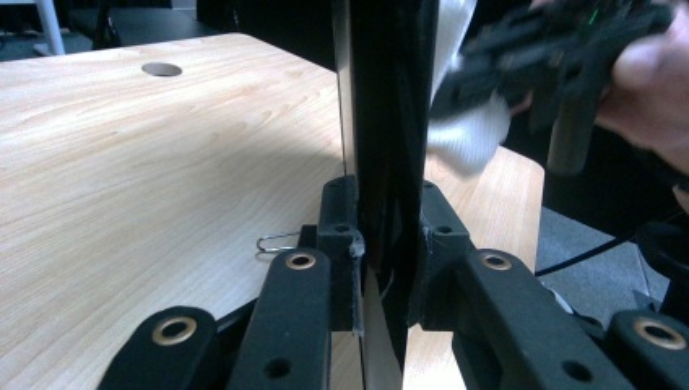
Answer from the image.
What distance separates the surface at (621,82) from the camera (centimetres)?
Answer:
18.2cm
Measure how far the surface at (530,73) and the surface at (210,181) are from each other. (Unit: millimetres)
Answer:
262mm
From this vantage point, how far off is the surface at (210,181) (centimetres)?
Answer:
31.9cm
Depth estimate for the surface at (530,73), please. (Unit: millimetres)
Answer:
180mm
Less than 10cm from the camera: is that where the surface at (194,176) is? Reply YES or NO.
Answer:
NO
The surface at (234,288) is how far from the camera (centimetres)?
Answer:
23.9cm
